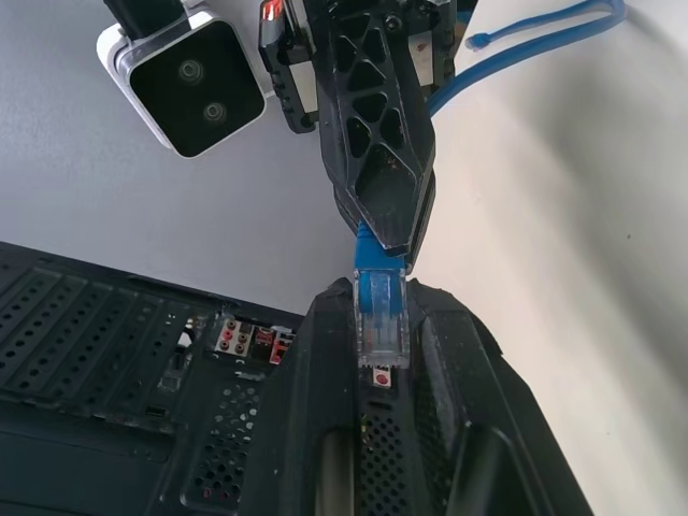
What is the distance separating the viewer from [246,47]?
0.148m

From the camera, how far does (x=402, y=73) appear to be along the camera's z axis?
0.104 meters

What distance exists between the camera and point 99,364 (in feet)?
0.930

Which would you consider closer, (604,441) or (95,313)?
(604,441)

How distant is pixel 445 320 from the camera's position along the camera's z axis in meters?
0.077

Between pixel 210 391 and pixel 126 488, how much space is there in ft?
0.247

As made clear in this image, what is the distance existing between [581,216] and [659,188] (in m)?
0.044

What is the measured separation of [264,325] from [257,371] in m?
0.048

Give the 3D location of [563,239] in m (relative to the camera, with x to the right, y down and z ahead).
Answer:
(0.118, -0.012, 0.226)

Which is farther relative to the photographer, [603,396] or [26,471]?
[26,471]

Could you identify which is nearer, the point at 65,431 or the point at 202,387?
the point at 65,431

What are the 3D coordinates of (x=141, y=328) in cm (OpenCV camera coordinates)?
(-15.2, 5.1, 31.7)

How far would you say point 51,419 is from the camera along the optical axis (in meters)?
0.246

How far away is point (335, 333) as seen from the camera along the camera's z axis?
2.89 inches

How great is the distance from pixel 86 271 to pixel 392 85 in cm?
33.5

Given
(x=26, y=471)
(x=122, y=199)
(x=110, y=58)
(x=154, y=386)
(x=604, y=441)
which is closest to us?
(x=110, y=58)

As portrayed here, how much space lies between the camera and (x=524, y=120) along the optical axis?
0.984 ft

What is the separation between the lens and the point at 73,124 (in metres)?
0.693

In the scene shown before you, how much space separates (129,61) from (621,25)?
0.794 feet

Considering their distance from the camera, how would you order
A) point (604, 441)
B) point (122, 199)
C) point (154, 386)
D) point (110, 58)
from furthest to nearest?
point (122, 199) → point (154, 386) → point (604, 441) → point (110, 58)

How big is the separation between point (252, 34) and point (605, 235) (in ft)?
0.584

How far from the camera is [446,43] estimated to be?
0.415ft

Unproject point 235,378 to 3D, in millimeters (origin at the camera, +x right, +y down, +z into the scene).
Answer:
(-78, 85, 304)
